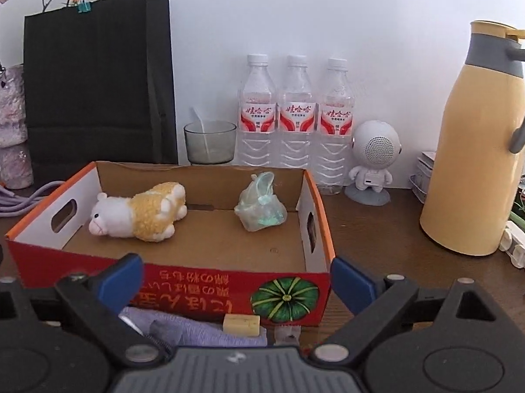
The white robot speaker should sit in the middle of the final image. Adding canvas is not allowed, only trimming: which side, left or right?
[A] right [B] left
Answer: B
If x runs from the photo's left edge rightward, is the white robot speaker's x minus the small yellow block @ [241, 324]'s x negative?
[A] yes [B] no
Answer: B
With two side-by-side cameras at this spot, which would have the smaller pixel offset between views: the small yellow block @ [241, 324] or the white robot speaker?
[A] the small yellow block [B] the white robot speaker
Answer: B
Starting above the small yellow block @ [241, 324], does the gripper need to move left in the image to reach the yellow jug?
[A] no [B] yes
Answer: A
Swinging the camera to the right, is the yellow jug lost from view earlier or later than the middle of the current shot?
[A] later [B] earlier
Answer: A
